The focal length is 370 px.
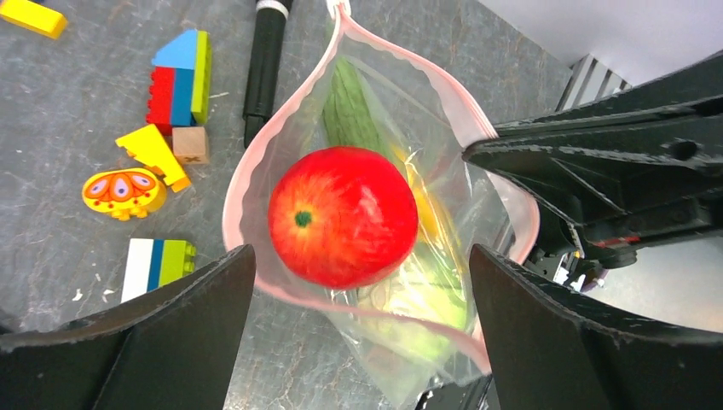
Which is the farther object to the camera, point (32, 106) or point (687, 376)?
point (32, 106)

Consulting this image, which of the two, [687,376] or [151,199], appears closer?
[687,376]

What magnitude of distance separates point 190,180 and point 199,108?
0.08 m

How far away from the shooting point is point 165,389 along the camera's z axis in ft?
0.27

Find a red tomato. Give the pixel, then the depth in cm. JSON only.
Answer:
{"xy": [341, 216], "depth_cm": 16.8}

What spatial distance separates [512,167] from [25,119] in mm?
460

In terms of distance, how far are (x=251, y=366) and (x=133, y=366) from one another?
33.3 cm

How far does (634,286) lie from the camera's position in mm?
501

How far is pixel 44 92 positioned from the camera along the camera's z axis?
37.6 cm

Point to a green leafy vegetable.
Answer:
(349, 112)

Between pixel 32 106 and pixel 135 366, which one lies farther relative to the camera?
pixel 32 106

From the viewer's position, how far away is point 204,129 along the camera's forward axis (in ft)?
1.24

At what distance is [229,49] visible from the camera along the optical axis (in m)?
0.43

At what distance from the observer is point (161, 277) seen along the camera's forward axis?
0.34 metres

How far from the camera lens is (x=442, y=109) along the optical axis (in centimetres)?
17.2

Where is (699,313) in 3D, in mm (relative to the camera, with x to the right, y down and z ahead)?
(471, 153, 517)

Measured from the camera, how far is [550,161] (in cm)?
16.5

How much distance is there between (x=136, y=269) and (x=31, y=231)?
0.12 m

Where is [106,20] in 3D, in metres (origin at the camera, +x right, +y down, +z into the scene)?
(-0.291, -0.206, 0.407)
